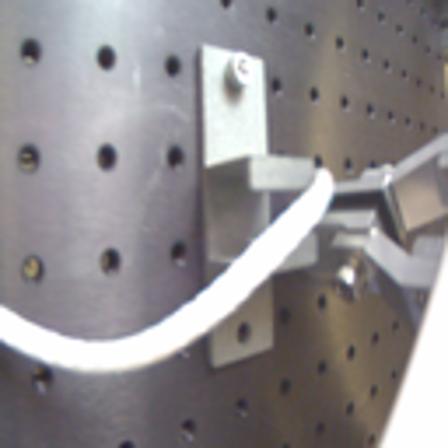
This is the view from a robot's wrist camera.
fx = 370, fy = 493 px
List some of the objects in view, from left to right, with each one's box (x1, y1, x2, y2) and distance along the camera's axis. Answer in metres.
- silver metal bracket: [200, 46, 318, 368], 0.114 m
- metal screw: [228, 52, 252, 91], 0.138 m

